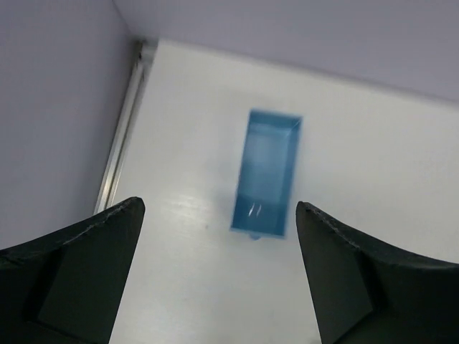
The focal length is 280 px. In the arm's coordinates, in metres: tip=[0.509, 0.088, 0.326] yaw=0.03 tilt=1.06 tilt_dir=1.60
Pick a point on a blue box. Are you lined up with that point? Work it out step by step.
Blue box: at (273, 132)
Going straight down, the gripper lands at: (226, 219)
Error right in the image ≈ 0.077 m
Error up in the image ≈ 0.141 m
Image right, in the arm's axes = (cos(yaw), sin(yaw)) = (cos(0.03), sin(0.03)) = (1.000, 0.030)
Image up, in the arm's axes = (-sin(yaw), cos(yaw)) = (-0.030, 1.000)
Move = error right · image right + error up · image up = 0.077 · (1.000, 0.030) + 0.141 · (-0.030, 1.000) = (0.073, 0.143) m
Goal = tip + move = (0.509, 0.088) + (0.073, 0.143) = (0.582, 0.231) m
Distance to move = √(0.073² + 0.143²) = 0.161 m
Lined up (within 0.02 m)? 0.161 ≥ 0.02, so no
